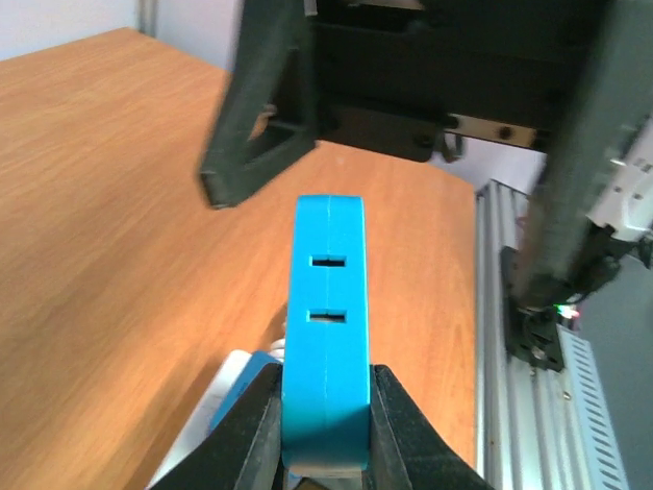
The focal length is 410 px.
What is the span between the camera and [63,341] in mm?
312

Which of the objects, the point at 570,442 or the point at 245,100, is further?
the point at 570,442

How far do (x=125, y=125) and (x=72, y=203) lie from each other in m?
0.166

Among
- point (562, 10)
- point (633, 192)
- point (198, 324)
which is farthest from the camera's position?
point (633, 192)

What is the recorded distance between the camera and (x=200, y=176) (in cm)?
10.5

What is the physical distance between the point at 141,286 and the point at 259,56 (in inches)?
12.19

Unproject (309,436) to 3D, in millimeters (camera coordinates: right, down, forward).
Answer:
(-3, 34, 73)

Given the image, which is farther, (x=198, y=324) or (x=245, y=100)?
(x=198, y=324)

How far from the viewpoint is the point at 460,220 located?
63.8 centimetres

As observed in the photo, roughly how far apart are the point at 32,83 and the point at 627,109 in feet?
2.151

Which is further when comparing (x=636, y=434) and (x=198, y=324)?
(x=636, y=434)

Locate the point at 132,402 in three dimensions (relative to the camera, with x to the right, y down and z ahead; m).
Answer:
(-0.143, 0.116, 0.298)

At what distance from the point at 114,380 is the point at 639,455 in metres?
0.505

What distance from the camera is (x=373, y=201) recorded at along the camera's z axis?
59.3 centimetres

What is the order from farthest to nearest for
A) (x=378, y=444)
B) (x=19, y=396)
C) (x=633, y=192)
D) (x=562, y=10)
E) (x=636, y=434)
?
(x=636, y=434) → (x=633, y=192) → (x=19, y=396) → (x=562, y=10) → (x=378, y=444)

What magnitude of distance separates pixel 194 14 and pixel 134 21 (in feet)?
0.386

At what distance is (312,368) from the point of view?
0.076 metres

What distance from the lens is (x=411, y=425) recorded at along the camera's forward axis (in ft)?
0.216

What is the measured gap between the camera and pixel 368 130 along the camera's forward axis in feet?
0.537

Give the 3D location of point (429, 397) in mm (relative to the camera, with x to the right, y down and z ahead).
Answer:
(98, 145, 387)

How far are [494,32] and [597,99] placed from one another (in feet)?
0.146

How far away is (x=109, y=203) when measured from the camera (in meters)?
0.425

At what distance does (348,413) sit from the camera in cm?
7.4
